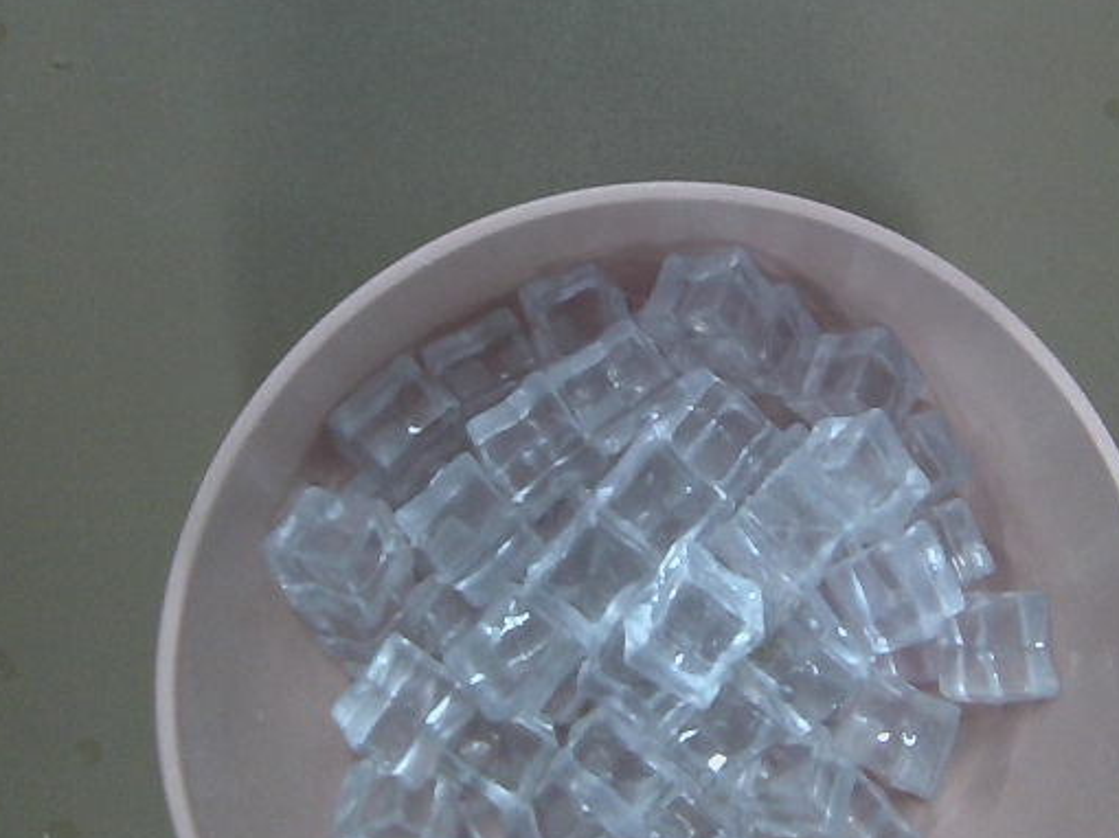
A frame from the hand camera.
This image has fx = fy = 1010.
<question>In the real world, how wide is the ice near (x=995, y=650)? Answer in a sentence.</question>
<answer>From the image, the width of the ice near (x=995, y=650) is estimated at 1.0in.</answer>
